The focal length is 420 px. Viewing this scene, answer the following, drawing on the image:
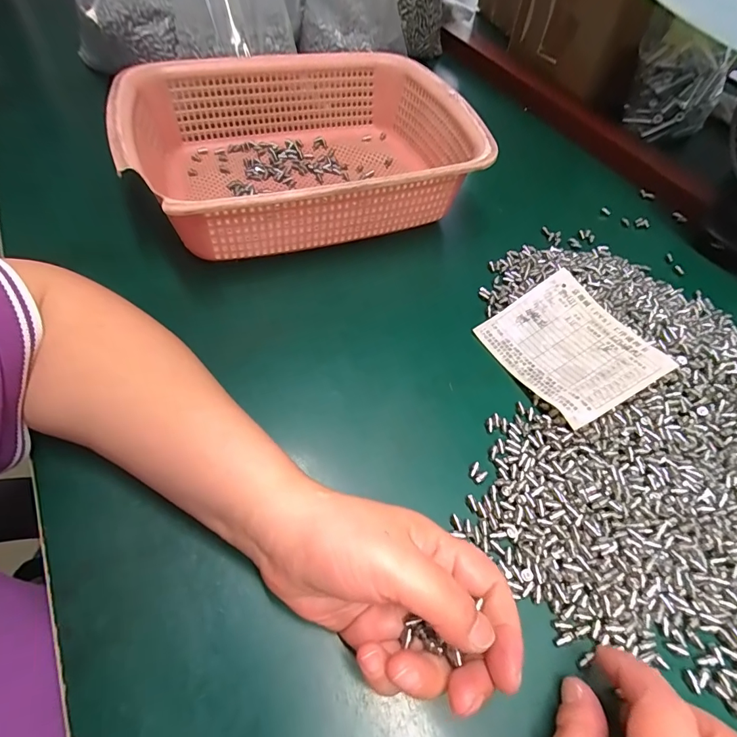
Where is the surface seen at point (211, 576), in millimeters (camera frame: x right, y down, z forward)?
(-85, 112, 227)

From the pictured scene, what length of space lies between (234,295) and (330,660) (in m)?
0.27

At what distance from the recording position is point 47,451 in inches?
9.67

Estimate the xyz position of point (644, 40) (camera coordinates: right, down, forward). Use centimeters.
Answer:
(31.2, -37.0, 47.4)

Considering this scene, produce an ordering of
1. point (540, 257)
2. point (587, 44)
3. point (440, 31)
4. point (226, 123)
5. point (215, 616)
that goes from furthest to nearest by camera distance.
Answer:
point (440, 31) → point (587, 44) → point (226, 123) → point (540, 257) → point (215, 616)

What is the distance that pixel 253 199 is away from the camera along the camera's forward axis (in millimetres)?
288

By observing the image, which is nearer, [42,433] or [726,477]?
[42,433]

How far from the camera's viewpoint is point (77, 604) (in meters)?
0.21

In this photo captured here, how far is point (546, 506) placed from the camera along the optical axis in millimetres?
254

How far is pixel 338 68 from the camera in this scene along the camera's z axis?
41.8 cm

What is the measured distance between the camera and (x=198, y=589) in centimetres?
22.2

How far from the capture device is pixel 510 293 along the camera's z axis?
36.0 centimetres

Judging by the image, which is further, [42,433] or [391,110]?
[391,110]

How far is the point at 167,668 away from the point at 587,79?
0.68m

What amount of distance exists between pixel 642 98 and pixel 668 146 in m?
0.07

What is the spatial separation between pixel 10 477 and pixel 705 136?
858 mm

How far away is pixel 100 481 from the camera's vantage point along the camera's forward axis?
0.25 meters

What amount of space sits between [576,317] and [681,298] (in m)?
0.12

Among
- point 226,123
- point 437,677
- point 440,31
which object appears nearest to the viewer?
point 437,677

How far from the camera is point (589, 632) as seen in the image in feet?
0.73

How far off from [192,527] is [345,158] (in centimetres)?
39.4

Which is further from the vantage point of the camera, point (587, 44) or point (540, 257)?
point (587, 44)

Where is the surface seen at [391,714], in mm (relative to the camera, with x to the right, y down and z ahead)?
(11, 165, 200)
